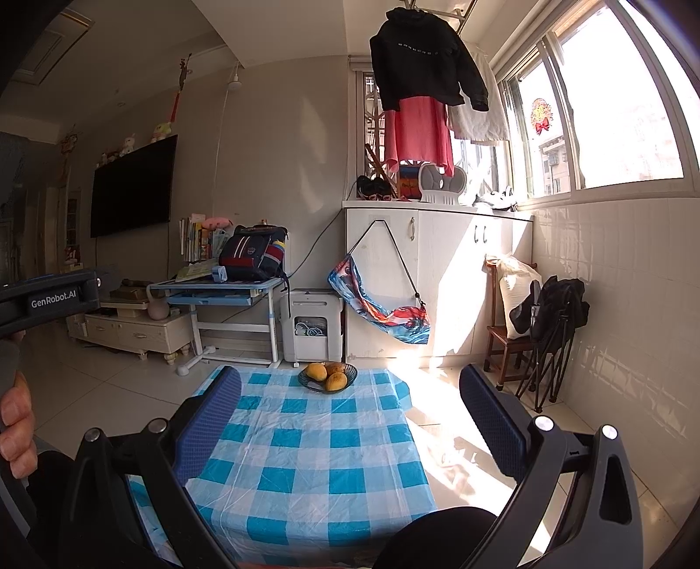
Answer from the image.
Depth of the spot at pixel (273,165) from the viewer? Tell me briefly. Roughly 5.2 feet from the viewpoint.
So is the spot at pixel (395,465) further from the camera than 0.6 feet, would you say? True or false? true
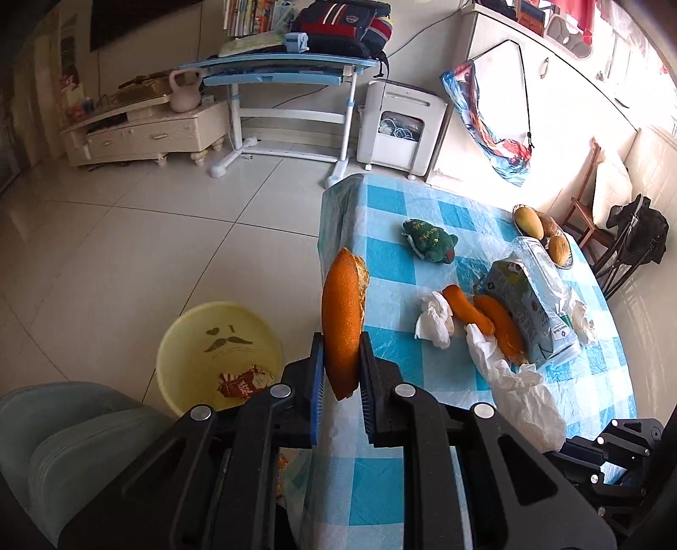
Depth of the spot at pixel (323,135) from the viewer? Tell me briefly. Roughly 4.4 feet from the viewpoint.
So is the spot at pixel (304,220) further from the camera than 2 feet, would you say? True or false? true
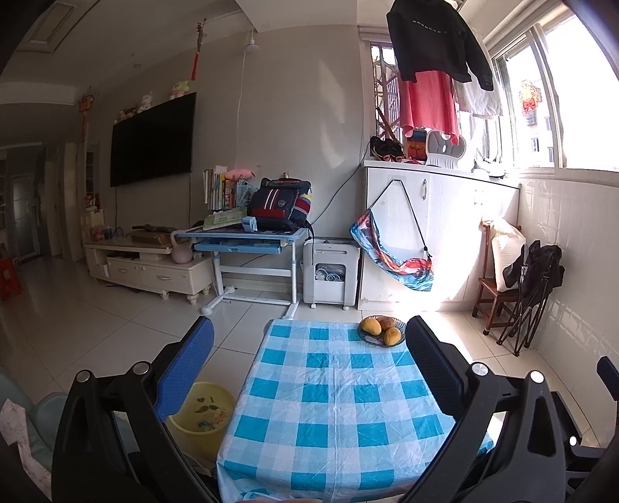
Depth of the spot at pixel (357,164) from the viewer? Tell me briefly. Roughly 5.1 feet from the viewpoint.
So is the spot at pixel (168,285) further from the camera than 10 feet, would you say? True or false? false
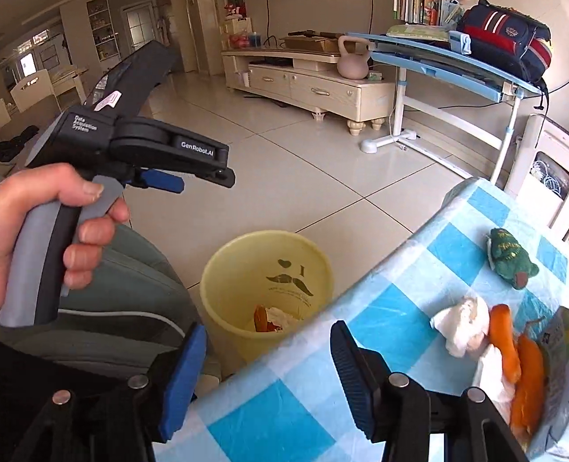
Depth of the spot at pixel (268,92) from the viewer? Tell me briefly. Roughly 6.0 feet from the viewpoint.
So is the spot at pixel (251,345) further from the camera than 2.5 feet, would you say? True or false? false
